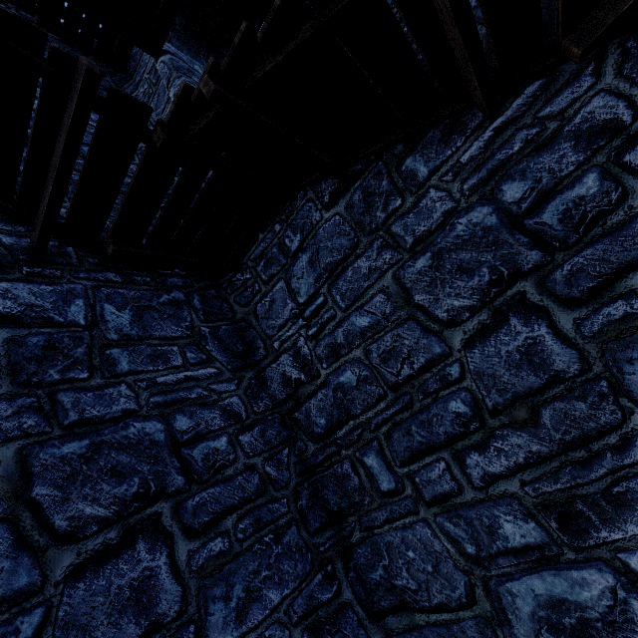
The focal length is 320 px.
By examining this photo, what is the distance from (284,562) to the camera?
317 centimetres

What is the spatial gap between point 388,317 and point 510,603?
2669 mm

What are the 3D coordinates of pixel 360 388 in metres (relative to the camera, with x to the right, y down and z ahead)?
(0.46, 0.77, 3.56)

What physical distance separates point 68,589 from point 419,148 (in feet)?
14.8

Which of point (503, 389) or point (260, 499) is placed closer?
point (503, 389)

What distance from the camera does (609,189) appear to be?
231cm

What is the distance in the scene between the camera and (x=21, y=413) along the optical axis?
2.56 meters

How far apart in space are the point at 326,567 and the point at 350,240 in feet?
11.7

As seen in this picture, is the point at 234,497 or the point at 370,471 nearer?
the point at 234,497

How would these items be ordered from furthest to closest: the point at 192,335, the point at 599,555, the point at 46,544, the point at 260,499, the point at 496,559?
the point at 192,335
the point at 260,499
the point at 496,559
the point at 599,555
the point at 46,544

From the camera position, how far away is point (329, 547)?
3.52 meters

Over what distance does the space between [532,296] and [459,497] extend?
192 centimetres

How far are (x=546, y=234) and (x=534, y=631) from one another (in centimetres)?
322

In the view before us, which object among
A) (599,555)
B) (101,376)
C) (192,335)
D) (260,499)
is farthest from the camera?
(192,335)

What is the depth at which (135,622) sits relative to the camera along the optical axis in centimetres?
226

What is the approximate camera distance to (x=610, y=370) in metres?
2.31

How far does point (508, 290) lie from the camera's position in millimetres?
2691

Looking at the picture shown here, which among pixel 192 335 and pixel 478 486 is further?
pixel 192 335

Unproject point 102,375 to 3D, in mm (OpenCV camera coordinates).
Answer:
(-2133, 554, 3139)

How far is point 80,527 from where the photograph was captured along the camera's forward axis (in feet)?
7.79

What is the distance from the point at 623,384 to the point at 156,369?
4.18m

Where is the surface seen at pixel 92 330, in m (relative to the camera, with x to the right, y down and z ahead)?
(-2.38, 0.12, 3.35)

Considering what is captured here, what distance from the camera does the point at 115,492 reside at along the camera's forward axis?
2.64 metres
